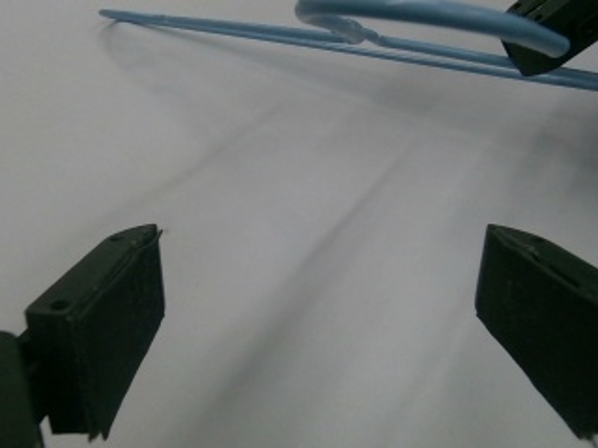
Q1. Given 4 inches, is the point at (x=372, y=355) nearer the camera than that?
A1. No.

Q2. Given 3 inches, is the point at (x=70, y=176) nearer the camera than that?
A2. No.

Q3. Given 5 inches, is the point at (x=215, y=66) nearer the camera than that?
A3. No.

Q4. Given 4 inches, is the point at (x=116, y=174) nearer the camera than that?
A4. No.

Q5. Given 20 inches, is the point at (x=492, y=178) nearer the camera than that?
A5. Yes.

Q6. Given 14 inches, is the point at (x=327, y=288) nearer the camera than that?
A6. Yes.

